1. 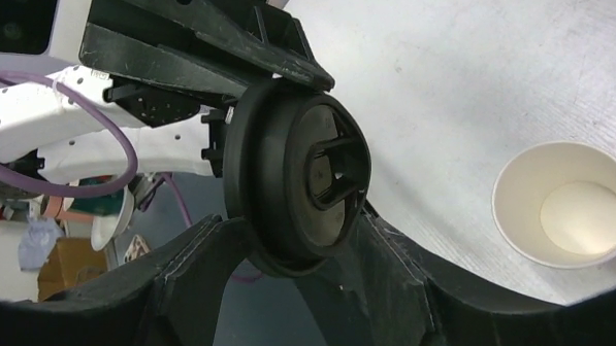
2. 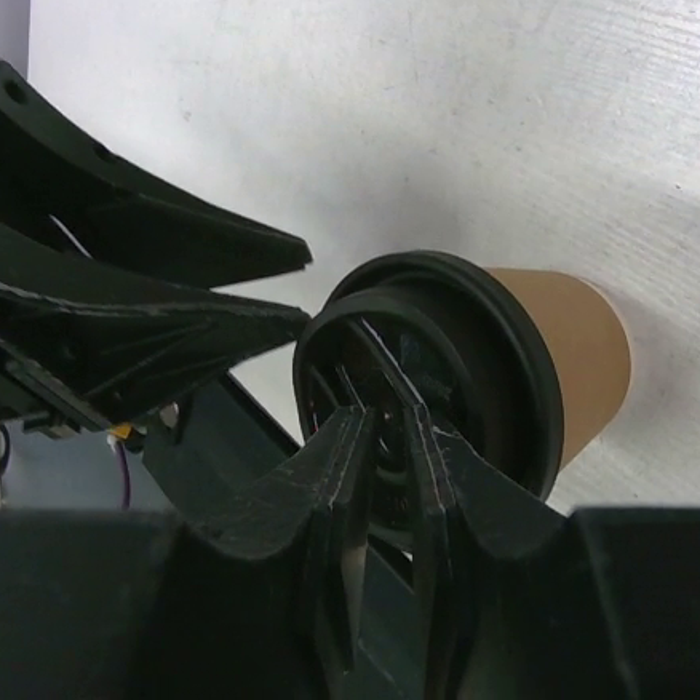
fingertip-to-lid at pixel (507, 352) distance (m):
0.034
